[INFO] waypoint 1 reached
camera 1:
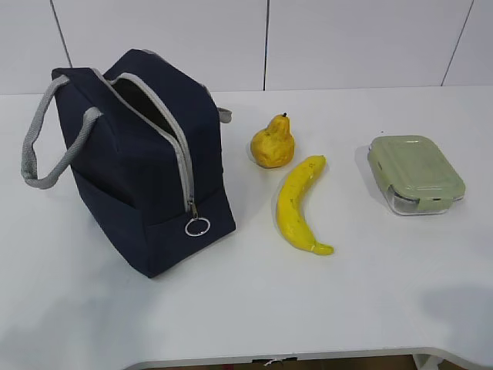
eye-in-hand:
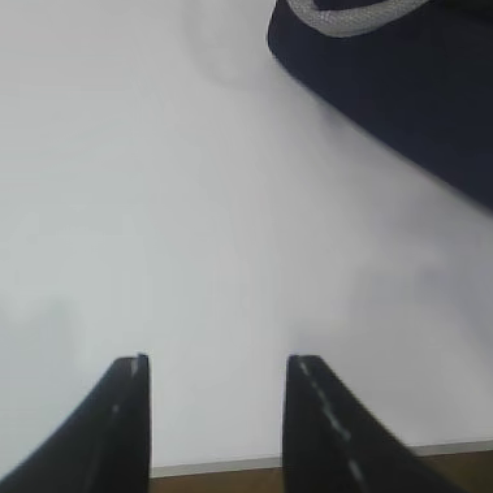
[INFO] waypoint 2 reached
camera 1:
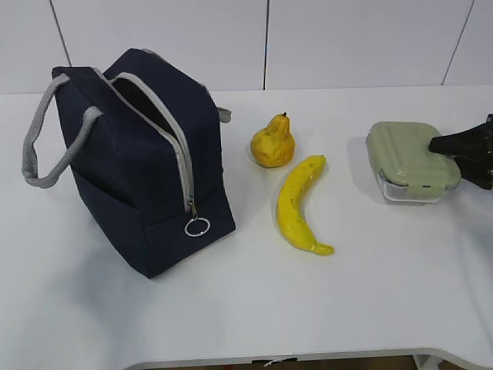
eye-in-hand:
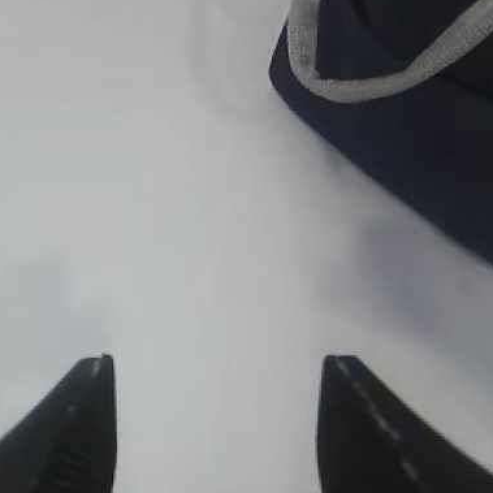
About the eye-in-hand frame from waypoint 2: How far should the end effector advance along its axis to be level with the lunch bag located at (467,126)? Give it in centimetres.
About 23.9 cm, forward only.
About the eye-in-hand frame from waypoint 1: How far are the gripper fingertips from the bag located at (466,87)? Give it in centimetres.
Distance is 28.2 cm.
